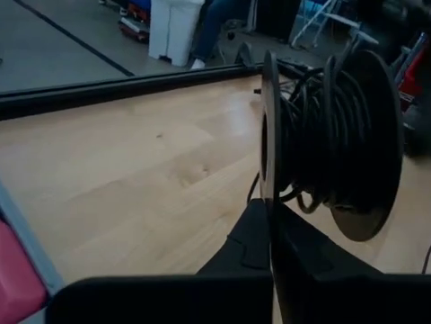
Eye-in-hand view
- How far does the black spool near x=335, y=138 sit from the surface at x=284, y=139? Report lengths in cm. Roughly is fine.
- 2 cm
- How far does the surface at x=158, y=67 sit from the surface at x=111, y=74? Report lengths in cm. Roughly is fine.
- 47 cm
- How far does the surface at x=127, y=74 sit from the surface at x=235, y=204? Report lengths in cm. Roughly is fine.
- 230 cm
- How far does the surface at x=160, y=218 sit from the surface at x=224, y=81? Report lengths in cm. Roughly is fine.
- 35 cm
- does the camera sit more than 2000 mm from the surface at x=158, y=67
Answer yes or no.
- yes
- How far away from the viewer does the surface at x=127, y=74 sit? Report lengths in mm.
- 2343 mm
